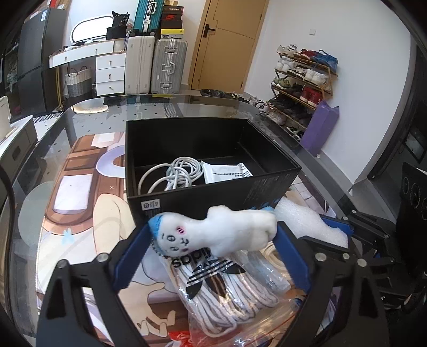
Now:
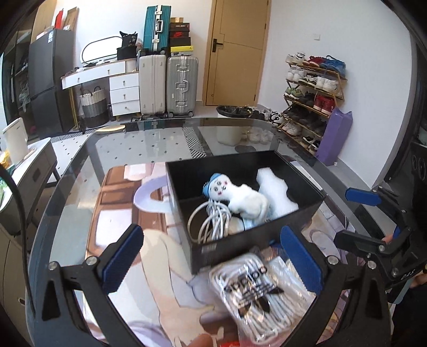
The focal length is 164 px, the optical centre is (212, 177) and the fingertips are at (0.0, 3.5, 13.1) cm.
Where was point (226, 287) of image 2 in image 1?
[175, 260]
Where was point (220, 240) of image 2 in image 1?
[164, 194]
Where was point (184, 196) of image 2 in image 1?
[145, 161]
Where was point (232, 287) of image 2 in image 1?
[182, 260]
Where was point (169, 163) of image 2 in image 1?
[130, 122]
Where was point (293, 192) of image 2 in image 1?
[265, 162]
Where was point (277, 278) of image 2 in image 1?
[239, 254]
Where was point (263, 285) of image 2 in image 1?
[220, 262]
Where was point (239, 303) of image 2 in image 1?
[188, 281]
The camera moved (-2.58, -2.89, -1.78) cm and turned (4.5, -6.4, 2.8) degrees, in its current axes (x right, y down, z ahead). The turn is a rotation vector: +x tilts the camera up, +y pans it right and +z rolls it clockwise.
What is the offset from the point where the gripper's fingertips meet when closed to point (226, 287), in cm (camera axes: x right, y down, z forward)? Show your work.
Same point in image 1: (175, 260)
Lens distortion: too large to triangulate
Depth by eye ~ 12.6 cm
Right of the camera ~ 1.3 cm
Down from the camera ~ 10.1 cm
From the fingertips = (right, down, depth) - fingertips = (1.3, 10.1, 12.6) - (0.0, 3.5, 13.1) = (1.3, 6.6, -0.5) cm
If I closed now, would that point be between the fingertips? no
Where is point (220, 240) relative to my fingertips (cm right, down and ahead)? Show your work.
Same point in image 1: (164, 194)
Lens distortion: small
Without the rotation = (164, 194) rotated by (-4.5, 6.4, -2.8) degrees = (184, 208)
Parallax in x = 184 - 220 = -36 px
Pixels from centre = 184 - 212 = -28 px
Depth = (focal length * move right - pixels from centre * move ahead) / parallax = (164 * (-2.58) - (-28) * (-1.78)) / (-36) = (-423.12 - 49.84) / (-36) = -472.96 / (-36) = 13.1 cm
Right of the camera ~ 0.7 cm
Down from the camera ~ 5.3 cm
From the fingertips = (right, down, depth) - fingertips = (0.7, 5.3, 13.1) - (0.0, 3.5, 13.1) = (0.7, 1.8, 0.0) cm
If I closed now, would that point be between the fingertips? maybe
